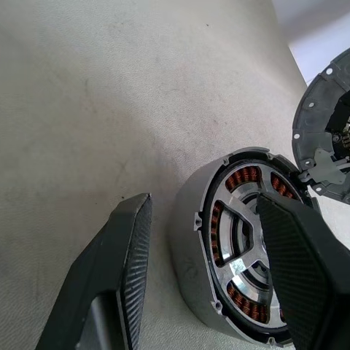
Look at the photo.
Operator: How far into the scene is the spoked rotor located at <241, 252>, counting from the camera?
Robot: 13 cm
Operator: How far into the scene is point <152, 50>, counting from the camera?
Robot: 20 cm
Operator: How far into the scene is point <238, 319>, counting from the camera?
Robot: 11 cm
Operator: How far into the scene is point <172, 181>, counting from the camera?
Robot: 15 cm
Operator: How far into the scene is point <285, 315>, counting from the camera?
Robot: 8 cm
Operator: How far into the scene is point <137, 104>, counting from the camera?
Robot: 16 cm
